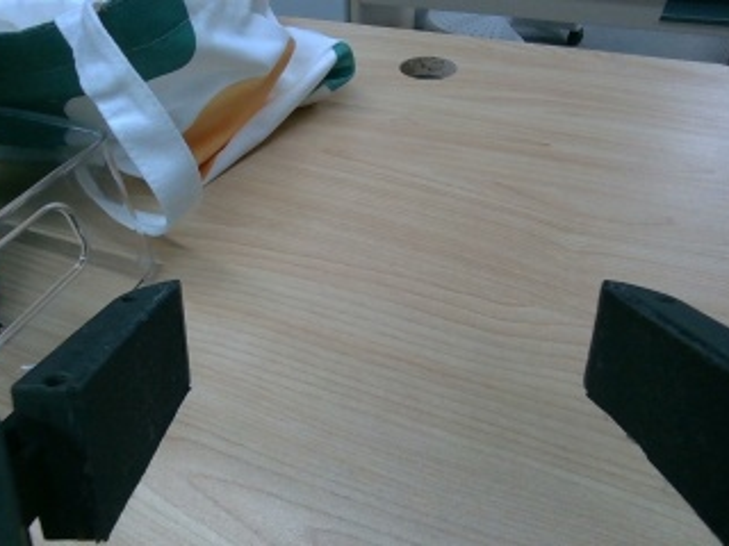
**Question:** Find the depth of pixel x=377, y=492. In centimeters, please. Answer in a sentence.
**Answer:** From the viewpoint of this photo, pixel x=377, y=492 is 17.4 cm away.

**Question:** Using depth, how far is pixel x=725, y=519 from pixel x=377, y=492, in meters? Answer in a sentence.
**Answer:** From pixel x=725, y=519 to pixel x=377, y=492 it is 0.120 m.

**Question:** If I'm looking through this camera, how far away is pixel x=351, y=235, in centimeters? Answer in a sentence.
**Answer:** From the viewpoint of this photo, pixel x=351, y=235 is 27.4 cm away.

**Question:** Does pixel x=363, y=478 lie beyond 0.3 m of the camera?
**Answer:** no

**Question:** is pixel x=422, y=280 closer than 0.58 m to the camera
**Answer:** yes

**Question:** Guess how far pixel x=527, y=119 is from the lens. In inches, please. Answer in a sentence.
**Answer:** From the lens, pixel x=527, y=119 is about 14.3 in away.

